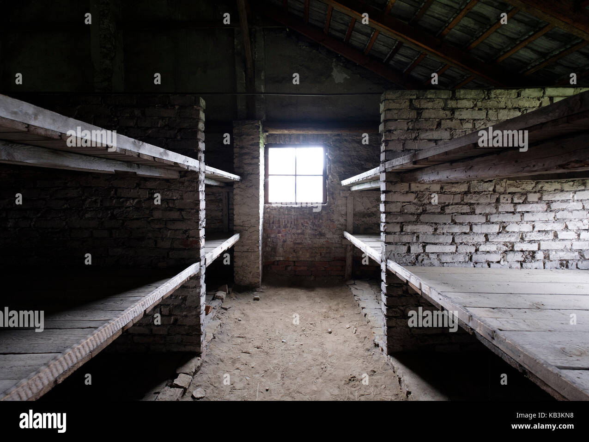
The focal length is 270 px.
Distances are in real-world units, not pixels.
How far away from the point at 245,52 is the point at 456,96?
395cm

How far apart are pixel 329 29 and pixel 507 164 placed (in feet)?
16.4

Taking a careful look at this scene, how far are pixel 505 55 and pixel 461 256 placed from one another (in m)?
3.09

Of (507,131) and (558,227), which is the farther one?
(558,227)

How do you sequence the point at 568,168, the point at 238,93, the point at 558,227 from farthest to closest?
the point at 238,93 → the point at 558,227 → the point at 568,168

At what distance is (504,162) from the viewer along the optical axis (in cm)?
164

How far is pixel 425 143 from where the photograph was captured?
2.99 metres

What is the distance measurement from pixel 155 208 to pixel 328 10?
434 cm

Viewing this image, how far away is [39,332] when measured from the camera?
1.52 m

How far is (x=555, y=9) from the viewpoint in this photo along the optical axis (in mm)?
2711

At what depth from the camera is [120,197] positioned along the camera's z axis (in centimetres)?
293

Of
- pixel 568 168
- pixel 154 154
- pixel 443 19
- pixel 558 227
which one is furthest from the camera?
pixel 443 19

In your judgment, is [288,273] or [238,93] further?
[288,273]

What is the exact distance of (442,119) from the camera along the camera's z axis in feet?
9.64

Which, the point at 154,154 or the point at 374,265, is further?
the point at 374,265

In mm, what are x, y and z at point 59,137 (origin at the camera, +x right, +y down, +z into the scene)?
(-1092, -387, 1270)

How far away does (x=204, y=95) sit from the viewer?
5495 millimetres

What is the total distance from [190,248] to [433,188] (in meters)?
2.76

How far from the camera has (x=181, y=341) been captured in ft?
10.6

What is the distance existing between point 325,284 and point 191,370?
11.2 ft

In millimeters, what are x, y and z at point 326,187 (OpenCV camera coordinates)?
(714, -748, 5999)

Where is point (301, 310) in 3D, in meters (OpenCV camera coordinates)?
(0.12, 1.59, 4.83)

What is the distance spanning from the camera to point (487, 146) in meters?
1.61
